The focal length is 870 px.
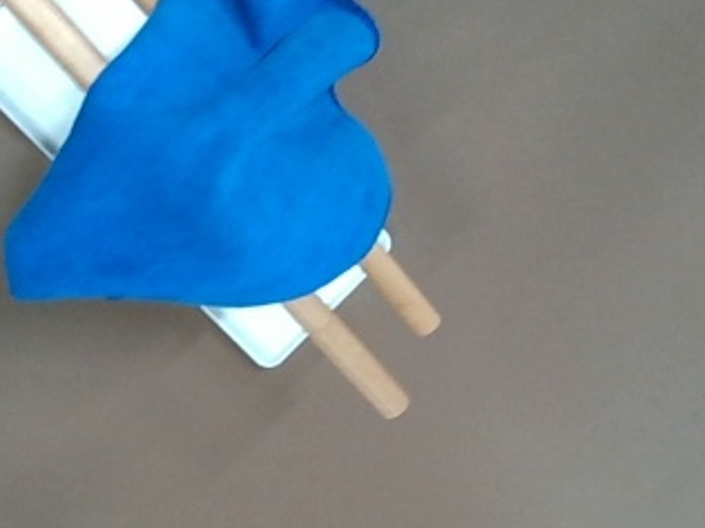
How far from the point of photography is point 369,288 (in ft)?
1.68

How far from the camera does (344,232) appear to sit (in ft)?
1.16

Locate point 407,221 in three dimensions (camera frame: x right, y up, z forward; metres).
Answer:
(0.031, 0.025, 0.513)

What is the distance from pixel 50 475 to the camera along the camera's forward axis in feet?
1.50

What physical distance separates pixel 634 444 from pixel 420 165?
0.26 m

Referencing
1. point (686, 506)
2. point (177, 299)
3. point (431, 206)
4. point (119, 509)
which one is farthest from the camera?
point (686, 506)

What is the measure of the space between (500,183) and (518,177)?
1.3 centimetres

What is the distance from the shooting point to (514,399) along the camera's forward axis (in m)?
0.57

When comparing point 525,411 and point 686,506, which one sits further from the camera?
point 686,506

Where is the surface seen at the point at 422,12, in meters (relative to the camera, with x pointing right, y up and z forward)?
(0.039, 0.142, 0.492)

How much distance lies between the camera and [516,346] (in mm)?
560

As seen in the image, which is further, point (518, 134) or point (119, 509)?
point (518, 134)

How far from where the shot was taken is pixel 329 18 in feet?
1.17

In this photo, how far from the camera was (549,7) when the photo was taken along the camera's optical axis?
20.60 inches

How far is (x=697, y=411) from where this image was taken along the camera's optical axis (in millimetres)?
630

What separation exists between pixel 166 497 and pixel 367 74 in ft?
0.87

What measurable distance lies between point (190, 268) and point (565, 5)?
322 mm
